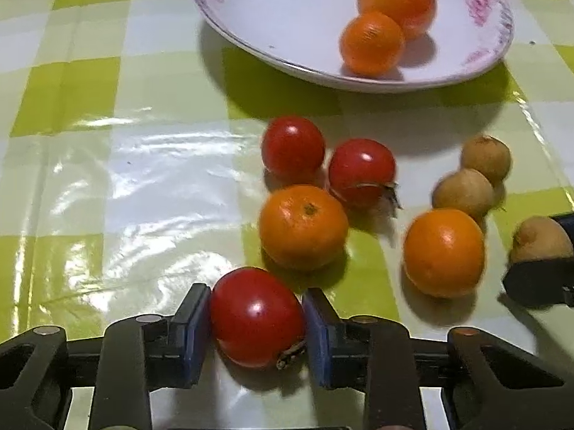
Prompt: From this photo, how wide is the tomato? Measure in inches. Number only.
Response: 1.1

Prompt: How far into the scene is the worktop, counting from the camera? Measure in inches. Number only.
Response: 8.4

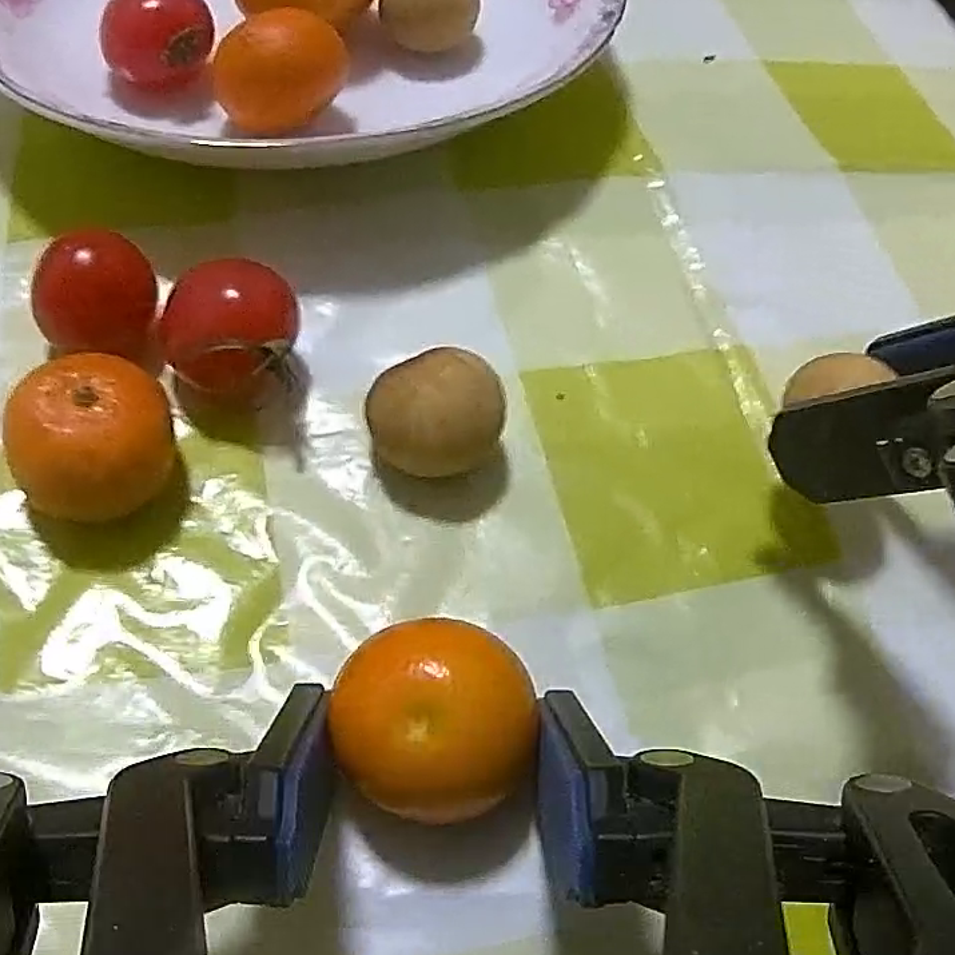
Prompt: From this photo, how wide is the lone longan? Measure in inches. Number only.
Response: 1.1

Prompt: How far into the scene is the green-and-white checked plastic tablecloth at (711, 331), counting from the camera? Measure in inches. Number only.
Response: 9.0

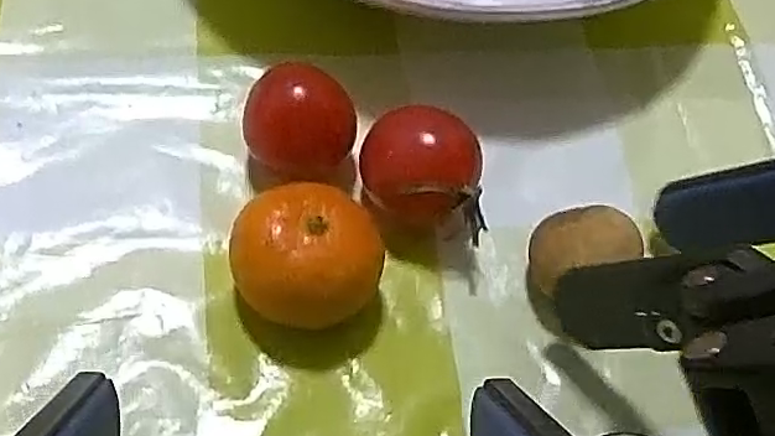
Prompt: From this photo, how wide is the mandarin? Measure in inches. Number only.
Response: 1.4

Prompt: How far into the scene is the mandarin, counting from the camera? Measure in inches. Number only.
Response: 7.6

